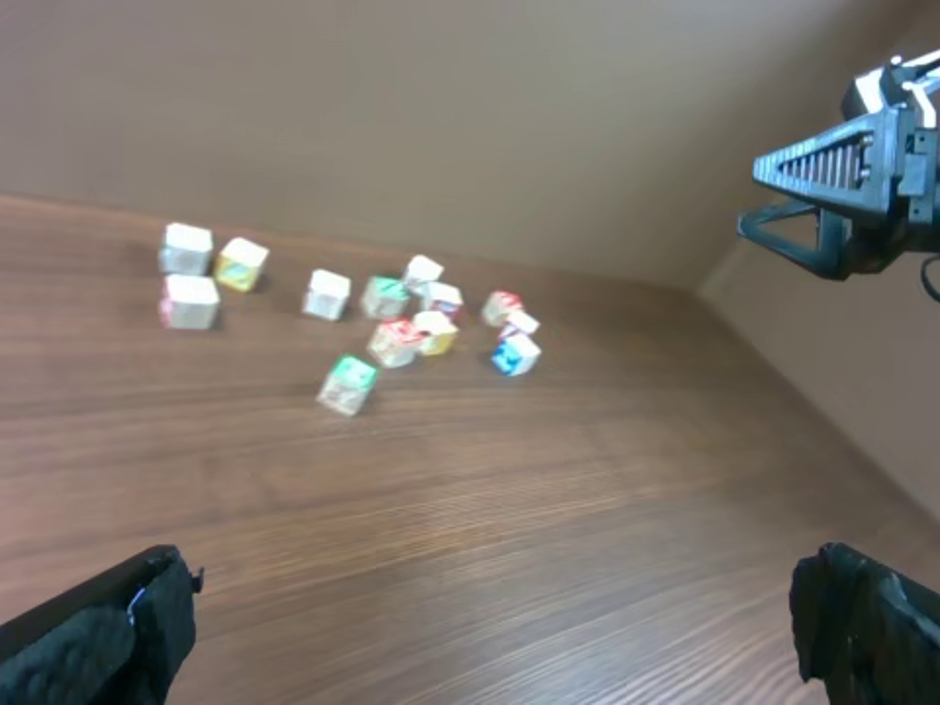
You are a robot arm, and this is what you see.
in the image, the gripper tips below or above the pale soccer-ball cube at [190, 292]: Below.
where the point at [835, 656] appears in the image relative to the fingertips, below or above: Below.
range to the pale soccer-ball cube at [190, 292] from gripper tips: 44.3 cm.
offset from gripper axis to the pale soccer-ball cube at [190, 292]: Left by 23.0 cm; down by 9.2 cm.
